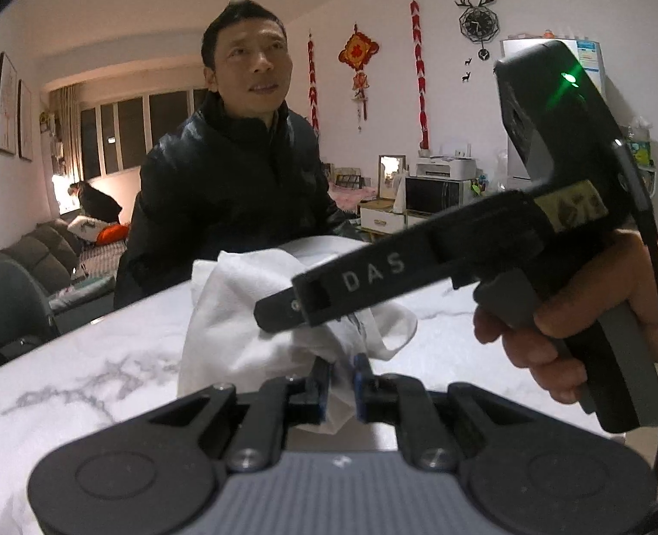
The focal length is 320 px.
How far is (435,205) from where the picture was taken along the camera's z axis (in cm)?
209.4

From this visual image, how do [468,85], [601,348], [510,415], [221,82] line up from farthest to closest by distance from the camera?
1. [468,85]
2. [221,82]
3. [601,348]
4. [510,415]

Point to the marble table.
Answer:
[76,404]

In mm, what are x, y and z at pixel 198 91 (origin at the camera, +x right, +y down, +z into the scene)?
(-2067, -2799, 4206)

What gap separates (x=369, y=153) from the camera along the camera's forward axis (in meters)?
2.820

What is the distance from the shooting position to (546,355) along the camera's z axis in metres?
0.114

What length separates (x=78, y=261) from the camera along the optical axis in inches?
83.70

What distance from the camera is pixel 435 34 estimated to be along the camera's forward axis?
6.243 ft

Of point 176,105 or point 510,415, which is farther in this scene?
point 176,105

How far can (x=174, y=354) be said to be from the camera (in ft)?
0.982

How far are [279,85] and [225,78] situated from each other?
0.326ft

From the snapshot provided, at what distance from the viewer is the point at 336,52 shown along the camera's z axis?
2671 mm

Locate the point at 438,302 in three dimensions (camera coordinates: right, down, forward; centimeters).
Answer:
(12.9, 4.1, 36.0)

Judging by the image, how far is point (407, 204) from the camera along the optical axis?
227.1 cm

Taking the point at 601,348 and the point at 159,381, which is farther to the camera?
the point at 159,381

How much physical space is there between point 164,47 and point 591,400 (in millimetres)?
4266

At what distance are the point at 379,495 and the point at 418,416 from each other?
3.0 centimetres

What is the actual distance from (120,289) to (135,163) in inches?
169.71

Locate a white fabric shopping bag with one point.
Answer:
(248, 318)
